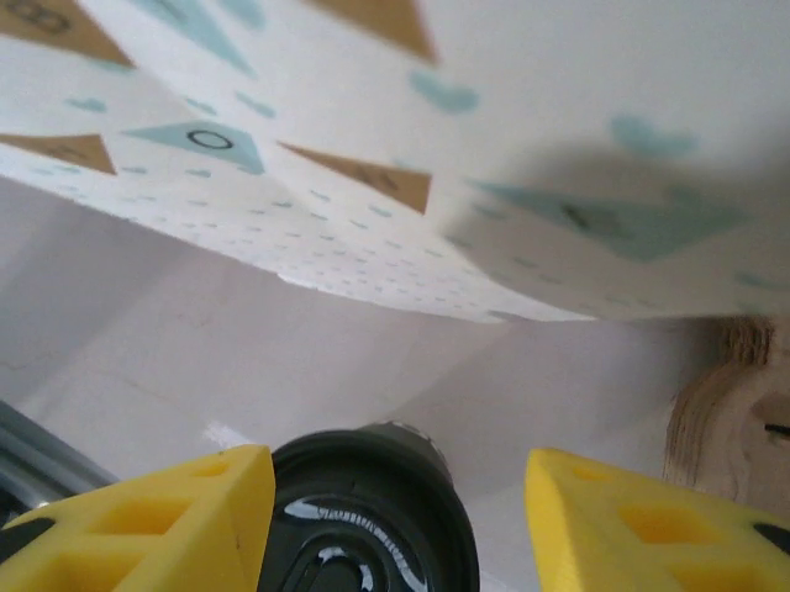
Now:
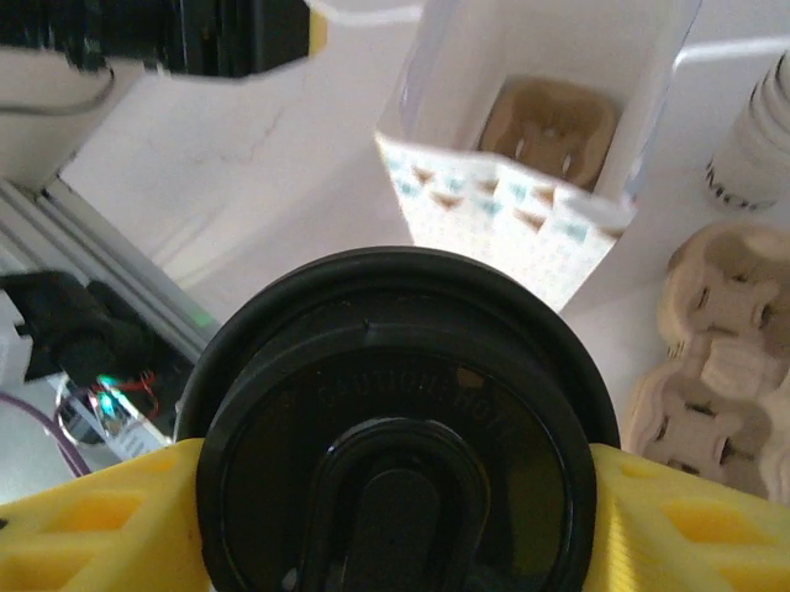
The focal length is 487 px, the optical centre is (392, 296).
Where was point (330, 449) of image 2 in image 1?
moved
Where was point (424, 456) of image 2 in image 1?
moved
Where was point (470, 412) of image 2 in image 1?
moved
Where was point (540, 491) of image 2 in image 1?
moved
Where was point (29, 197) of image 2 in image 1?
out of view
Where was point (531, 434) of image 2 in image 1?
moved
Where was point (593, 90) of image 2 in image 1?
out of view
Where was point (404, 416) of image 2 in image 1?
moved
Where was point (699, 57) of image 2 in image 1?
out of view
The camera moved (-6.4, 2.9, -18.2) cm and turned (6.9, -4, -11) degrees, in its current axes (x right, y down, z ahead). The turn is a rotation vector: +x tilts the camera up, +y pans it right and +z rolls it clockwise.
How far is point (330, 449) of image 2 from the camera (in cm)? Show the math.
Same point in image 1: it moved, so can't triangulate
Depth by eye ≈ 7.8 cm
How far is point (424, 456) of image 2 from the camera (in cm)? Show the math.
Same point in image 1: it moved, so can't triangulate
Depth by eye ≈ 7.7 cm
